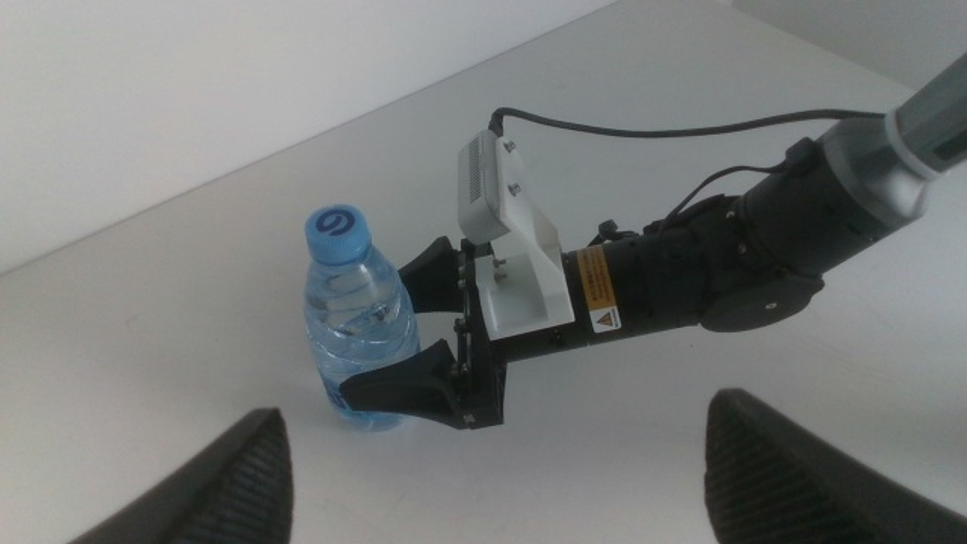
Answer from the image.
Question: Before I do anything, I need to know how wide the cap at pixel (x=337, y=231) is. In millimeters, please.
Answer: Maybe 30 mm.

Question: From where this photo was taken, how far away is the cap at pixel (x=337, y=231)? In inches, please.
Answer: Roughly 13.2 in from the viewpoint.

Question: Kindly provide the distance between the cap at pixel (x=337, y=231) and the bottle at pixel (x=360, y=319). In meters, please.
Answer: approx 0.055 m

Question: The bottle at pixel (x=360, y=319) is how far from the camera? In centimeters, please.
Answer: Estimated at 36.6 cm.

